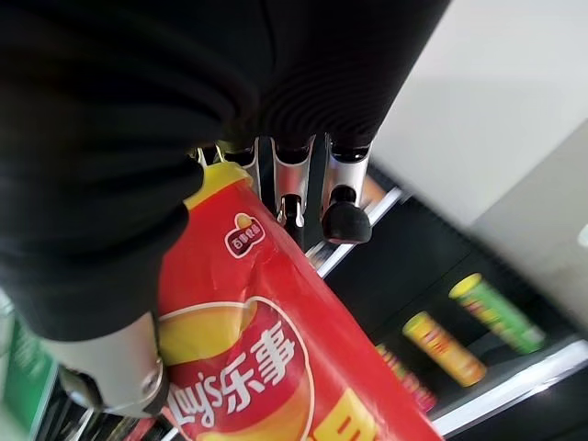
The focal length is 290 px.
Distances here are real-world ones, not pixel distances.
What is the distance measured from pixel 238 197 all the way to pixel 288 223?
0.198 ft

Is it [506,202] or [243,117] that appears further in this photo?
[506,202]

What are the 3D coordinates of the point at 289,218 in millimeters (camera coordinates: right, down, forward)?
(5, -9, 157)

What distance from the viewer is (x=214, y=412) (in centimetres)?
8.7

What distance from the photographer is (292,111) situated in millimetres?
73

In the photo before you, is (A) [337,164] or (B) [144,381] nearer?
(B) [144,381]

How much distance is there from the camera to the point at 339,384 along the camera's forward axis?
9.0 centimetres

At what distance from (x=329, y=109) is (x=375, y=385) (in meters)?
0.089

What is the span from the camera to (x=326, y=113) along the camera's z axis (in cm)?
7.8

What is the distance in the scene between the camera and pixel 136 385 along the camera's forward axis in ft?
0.256

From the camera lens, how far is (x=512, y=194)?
615 millimetres

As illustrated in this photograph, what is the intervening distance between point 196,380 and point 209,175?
0.066 m

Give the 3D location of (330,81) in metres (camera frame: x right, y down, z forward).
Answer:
(0.011, -0.035, 0.066)

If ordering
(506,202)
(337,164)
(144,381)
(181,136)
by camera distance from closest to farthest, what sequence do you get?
(181,136)
(144,381)
(337,164)
(506,202)

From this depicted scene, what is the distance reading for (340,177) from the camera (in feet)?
0.442

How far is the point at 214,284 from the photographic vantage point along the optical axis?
8.9 cm

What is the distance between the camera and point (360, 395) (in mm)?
92

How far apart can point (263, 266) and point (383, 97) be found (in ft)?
0.194

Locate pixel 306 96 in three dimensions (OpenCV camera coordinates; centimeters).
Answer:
(0.6, -3.3, 6.9)

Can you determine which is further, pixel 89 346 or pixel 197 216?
pixel 197 216

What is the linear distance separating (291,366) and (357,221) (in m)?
0.071

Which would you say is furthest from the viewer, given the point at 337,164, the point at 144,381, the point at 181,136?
the point at 337,164
